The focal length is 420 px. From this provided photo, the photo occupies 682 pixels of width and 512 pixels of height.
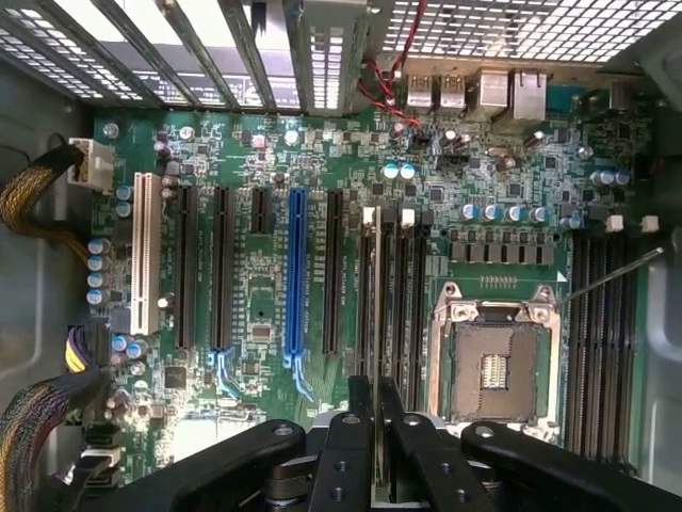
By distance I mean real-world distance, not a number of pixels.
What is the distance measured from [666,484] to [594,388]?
6.1 cm

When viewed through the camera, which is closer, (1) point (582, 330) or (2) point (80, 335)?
(2) point (80, 335)

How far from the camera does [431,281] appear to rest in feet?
0.791

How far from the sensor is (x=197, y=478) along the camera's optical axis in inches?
3.14

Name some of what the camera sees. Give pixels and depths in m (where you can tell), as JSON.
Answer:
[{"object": "motherboard", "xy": [319, 159], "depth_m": 0.238}, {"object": "empty processor socket", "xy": [497, 363], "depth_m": 0.242}, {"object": "ram", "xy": [375, 309]}]

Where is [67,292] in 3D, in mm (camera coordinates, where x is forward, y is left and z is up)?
(224, 147, -17)

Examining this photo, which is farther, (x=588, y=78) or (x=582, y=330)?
(x=582, y=330)

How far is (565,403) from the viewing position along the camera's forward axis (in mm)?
247

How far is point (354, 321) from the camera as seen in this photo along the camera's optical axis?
0.787ft

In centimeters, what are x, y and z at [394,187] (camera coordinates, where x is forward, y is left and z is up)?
(23.9, -3.1, 4.2)

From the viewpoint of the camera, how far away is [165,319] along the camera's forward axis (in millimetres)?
236

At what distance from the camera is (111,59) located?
0.173 metres

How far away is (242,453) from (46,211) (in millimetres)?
181

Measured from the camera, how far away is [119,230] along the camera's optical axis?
23.0 cm

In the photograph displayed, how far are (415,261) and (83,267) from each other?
0.188 m

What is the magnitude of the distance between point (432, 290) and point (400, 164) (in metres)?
0.074

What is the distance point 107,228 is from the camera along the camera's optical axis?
23.4 centimetres

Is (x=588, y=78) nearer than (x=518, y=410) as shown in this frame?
Yes
